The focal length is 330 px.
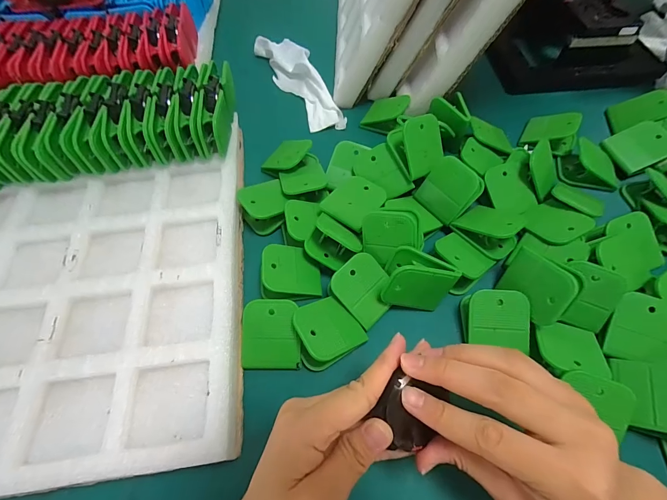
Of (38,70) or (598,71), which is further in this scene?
(598,71)

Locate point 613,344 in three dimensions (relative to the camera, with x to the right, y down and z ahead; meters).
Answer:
(0.221, 0.075, 0.263)

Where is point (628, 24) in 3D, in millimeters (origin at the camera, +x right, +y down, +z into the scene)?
(344, -262, 388)

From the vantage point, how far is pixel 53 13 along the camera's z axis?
0.426 meters

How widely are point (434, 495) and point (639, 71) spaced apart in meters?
0.566

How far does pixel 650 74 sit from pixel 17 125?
73.8 cm

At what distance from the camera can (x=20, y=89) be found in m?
0.351

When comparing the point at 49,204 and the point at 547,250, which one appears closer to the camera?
the point at 547,250

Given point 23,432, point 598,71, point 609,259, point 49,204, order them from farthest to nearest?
point 598,71
point 49,204
point 609,259
point 23,432

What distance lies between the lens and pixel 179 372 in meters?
0.248

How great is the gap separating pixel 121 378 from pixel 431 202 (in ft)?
0.993

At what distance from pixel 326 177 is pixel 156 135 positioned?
17.1 cm

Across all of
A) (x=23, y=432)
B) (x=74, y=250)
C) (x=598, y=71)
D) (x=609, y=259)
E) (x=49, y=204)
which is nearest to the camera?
(x=23, y=432)

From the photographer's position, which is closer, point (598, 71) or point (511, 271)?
point (511, 271)

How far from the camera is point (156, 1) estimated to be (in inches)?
17.37

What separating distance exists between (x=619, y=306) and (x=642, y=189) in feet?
0.534

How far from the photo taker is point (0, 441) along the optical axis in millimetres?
227

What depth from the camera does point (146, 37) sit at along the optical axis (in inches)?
15.58

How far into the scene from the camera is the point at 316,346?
25.4 centimetres

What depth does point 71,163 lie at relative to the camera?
0.326m

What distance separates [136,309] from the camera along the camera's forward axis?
10.72 inches

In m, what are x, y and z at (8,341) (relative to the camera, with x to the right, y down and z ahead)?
(-0.256, 0.072, 0.262)

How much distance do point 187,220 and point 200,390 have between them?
0.160 m
